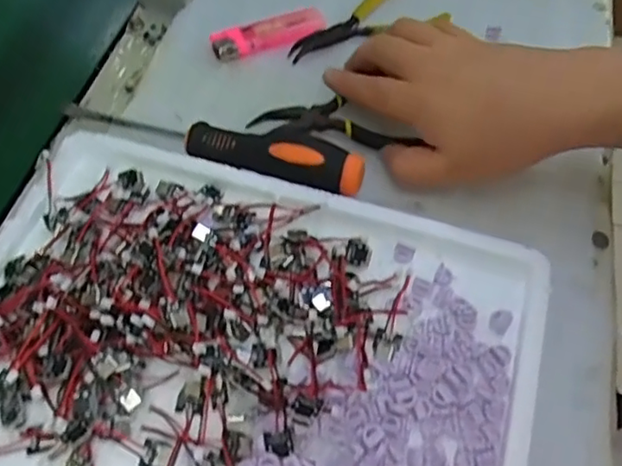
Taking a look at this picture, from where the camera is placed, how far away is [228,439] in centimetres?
26.2

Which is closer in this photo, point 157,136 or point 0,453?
point 0,453

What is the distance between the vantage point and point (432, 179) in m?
0.35

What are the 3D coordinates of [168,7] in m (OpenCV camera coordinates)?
(-0.103, -0.163, 0.441)

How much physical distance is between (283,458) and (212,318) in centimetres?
7.2

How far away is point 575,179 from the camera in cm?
36.8

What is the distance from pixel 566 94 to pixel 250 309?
7.78 inches

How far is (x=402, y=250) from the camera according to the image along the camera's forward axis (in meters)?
0.32

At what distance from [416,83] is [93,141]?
18.6 centimetres

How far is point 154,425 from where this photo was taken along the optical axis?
26.5 centimetres

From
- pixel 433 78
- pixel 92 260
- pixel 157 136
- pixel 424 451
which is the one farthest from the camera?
pixel 157 136

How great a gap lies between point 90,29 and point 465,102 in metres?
0.40

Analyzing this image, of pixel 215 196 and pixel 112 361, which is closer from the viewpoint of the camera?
pixel 112 361

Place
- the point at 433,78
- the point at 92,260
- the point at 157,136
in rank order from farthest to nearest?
the point at 157,136 → the point at 433,78 → the point at 92,260

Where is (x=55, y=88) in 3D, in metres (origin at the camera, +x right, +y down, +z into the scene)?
(-0.247, -0.140, 0.592)

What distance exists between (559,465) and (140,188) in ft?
0.82

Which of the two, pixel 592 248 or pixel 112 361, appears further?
pixel 592 248

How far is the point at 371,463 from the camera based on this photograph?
0.26 metres

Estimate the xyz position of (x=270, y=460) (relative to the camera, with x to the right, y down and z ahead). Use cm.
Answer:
(-1.7, 9.6, 25.7)

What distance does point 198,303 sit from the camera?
28.8cm

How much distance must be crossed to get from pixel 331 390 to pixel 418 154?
0.474 feet

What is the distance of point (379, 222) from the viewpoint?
1.063 ft

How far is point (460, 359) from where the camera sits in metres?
0.28
